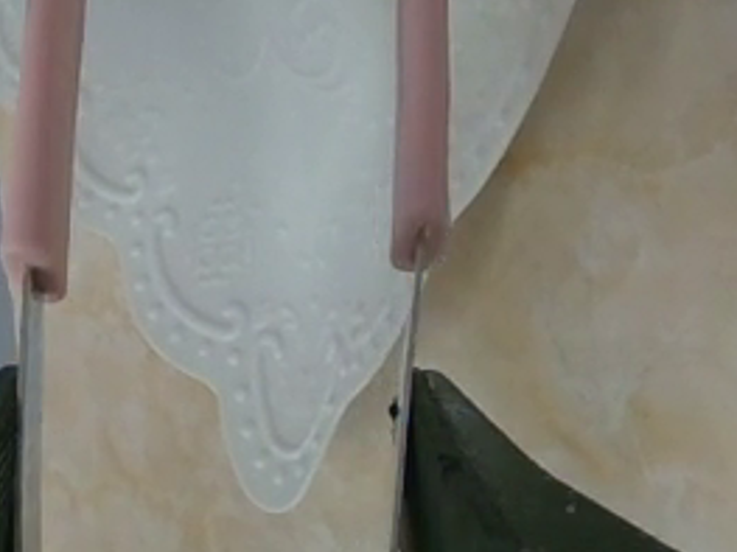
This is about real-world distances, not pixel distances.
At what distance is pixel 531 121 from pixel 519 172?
11 millimetres

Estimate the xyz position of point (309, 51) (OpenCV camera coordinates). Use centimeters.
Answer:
(-1.4, -5.1, 27.3)

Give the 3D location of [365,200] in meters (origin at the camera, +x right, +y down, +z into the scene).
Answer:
(-0.001, -0.016, 0.264)

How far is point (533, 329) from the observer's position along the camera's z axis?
0.25 m

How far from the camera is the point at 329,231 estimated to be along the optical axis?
276 mm

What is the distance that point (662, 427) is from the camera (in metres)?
0.23

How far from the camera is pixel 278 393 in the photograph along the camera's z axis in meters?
0.29

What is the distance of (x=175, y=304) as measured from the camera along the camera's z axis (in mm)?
314

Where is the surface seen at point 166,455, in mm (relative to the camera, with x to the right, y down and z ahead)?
(-63, 55, 371)

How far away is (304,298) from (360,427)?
0.04 m

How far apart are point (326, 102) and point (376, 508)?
3.91 inches

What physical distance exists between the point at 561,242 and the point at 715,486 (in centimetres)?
5.2

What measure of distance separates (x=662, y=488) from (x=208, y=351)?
0.400ft

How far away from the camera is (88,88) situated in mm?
338

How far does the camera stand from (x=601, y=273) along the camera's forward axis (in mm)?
233

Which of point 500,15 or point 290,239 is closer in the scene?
point 500,15

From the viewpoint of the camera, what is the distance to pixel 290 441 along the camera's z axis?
285 mm

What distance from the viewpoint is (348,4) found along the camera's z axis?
0.855 feet
